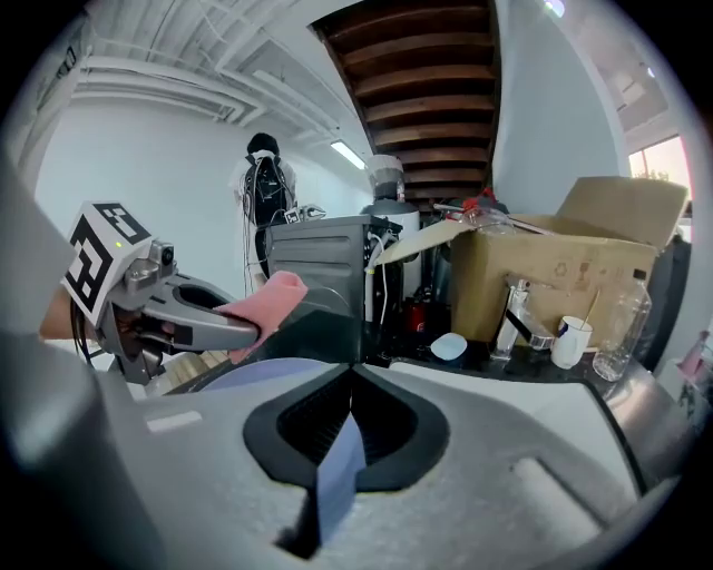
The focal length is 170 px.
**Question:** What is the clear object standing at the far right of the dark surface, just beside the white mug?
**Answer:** It is a clear plastic bottle.

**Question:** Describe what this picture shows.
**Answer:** A wide-angle view from a gripper shows another gripper on the left holding something pink, a cluttered dark surface with an open box, a mug and a bottle, and a person standing in the background under a white ceiling near some wooden stairs.

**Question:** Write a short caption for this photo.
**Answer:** A gripper's fisheye view of a cluttered workspace beneath a wooden staircase.

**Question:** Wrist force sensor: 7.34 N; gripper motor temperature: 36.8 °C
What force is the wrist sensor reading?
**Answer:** The wrist force sensor reads 7.34 N.

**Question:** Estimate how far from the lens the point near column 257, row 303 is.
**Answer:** 142 mm

